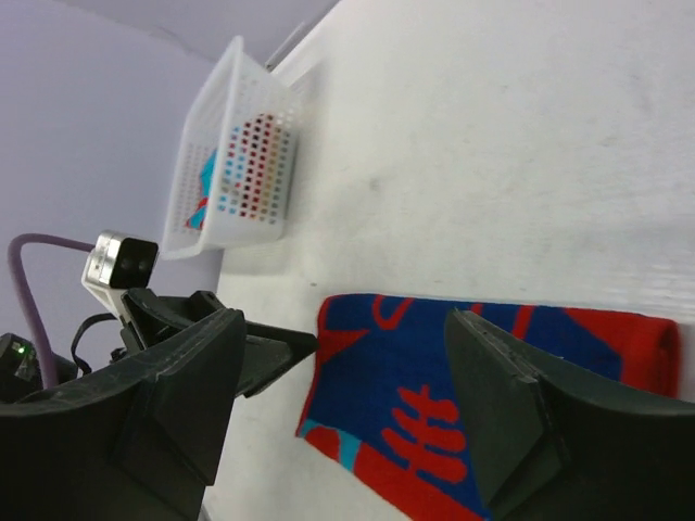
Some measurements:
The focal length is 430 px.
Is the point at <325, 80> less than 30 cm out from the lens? No
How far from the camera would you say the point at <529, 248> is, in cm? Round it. 23
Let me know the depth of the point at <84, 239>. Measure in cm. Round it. 72
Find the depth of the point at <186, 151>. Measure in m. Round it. 0.78
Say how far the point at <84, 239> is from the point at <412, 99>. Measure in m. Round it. 0.62
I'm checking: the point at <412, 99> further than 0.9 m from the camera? No
